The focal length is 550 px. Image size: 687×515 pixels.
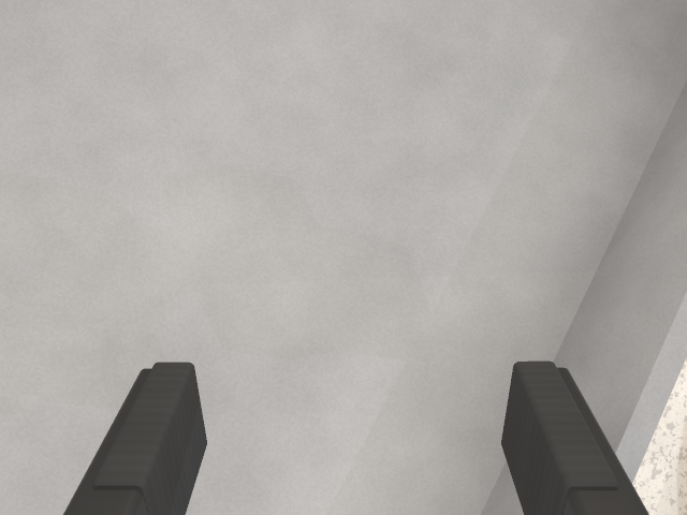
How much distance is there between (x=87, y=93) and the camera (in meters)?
0.152

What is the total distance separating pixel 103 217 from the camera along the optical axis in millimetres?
150

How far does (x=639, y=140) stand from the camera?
0.180 meters

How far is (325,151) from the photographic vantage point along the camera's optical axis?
0.162 meters

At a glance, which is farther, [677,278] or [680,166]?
[680,166]

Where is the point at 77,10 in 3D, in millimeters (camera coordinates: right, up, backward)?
(-75, 69, -154)

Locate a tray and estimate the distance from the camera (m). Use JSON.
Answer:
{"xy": [337, 236], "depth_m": 0.160}

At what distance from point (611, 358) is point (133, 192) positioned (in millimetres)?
136

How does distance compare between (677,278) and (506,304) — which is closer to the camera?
(677,278)

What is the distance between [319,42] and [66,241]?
0.303 ft

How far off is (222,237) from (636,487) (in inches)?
5.83

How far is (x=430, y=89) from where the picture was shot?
169 millimetres

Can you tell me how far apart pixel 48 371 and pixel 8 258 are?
0.032 meters

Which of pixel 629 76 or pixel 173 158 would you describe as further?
pixel 629 76

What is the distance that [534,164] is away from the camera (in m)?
0.172

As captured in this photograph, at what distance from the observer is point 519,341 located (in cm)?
16.6

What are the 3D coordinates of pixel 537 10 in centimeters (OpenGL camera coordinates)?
(6.3, 8.0, -17.8)

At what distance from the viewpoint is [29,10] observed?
0.152 metres
